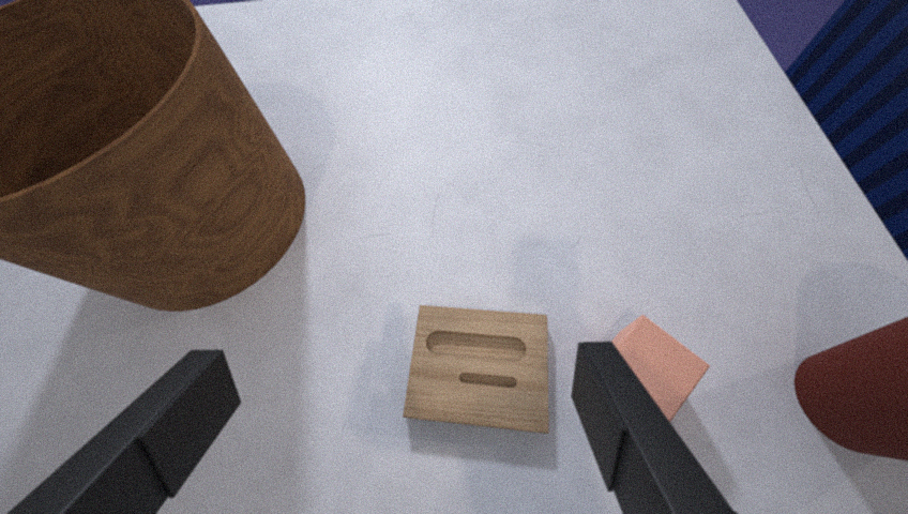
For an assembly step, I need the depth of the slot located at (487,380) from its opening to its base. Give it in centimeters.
0.5 cm

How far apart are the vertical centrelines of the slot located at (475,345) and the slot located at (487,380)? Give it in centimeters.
2.2 cm

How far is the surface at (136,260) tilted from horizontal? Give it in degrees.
88°

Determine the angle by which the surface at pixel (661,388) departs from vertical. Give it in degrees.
90°

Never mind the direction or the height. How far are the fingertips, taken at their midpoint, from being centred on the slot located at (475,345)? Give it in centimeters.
4.0 cm

